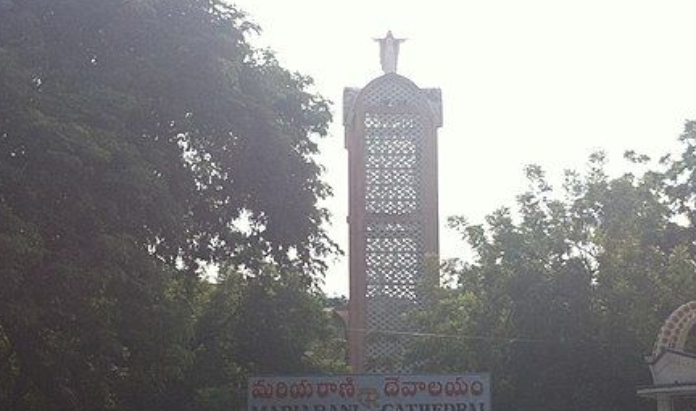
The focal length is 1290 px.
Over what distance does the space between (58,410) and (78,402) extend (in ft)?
1.14

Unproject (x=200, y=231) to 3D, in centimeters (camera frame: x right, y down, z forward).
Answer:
(-219, 39, 1943)

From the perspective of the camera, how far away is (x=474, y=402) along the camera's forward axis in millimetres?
18078

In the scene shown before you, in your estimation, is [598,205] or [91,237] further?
[598,205]

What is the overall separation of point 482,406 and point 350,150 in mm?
18427

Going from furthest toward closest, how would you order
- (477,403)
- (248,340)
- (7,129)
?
1. (248,340)
2. (477,403)
3. (7,129)

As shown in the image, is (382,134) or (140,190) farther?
(382,134)

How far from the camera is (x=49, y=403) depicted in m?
18.5

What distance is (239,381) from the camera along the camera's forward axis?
97.1 ft

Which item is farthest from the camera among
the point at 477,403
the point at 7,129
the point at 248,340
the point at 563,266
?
the point at 248,340

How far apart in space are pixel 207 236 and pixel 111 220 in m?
4.01

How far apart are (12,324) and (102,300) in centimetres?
119

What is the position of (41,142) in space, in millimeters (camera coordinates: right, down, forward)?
(-3426, -699, 14700)

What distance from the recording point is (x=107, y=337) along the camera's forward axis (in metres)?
16.4

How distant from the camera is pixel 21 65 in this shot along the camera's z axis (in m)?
16.0

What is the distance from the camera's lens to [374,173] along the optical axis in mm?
35519

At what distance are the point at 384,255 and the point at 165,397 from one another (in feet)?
30.5

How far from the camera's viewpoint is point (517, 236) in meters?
27.2

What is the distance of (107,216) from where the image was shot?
15.5 metres

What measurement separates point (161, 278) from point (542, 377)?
11.0 metres

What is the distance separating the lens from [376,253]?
35171mm

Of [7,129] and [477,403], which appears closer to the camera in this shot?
[7,129]

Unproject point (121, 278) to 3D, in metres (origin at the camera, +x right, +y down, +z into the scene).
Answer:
(-2.63, 0.85, 15.22)
